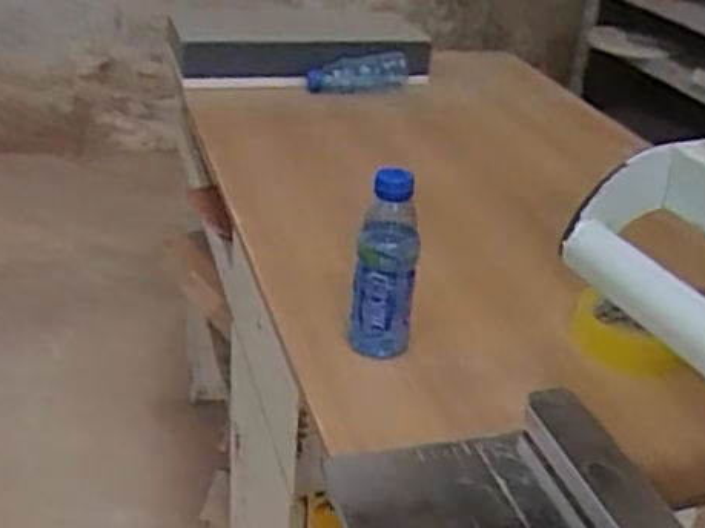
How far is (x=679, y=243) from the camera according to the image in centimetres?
70.1

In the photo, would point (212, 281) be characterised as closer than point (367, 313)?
No

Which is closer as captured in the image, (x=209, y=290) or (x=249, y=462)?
(x=249, y=462)

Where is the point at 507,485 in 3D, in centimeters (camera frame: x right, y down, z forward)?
(12.1, 17.4, 69.9)

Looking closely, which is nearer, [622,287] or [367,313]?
[622,287]

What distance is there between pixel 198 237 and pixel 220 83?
1.973 ft

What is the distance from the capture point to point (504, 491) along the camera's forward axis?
0.695 meters

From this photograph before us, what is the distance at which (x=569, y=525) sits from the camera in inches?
26.18

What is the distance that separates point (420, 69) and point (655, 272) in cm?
162.3

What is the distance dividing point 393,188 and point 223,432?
164.7cm

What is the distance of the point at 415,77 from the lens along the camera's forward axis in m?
2.170

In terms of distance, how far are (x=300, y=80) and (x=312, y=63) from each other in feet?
0.158

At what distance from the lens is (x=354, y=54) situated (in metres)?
2.045

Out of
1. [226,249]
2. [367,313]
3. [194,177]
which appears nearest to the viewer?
[367,313]

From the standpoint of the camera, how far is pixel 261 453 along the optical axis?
1.340 metres

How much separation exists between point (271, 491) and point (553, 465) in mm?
714

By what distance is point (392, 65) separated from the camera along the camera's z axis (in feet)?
7.106

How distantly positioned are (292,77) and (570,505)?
1448mm

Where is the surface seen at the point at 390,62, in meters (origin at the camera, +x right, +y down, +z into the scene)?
(0.092, -0.485, 2.157)

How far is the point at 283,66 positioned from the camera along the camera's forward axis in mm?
1951

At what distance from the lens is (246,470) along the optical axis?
1.438m

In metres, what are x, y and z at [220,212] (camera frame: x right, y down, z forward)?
(-0.229, -0.089, 1.565)

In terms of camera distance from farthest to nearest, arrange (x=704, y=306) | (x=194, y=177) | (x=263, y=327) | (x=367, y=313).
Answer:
(x=194, y=177) > (x=263, y=327) > (x=367, y=313) > (x=704, y=306)
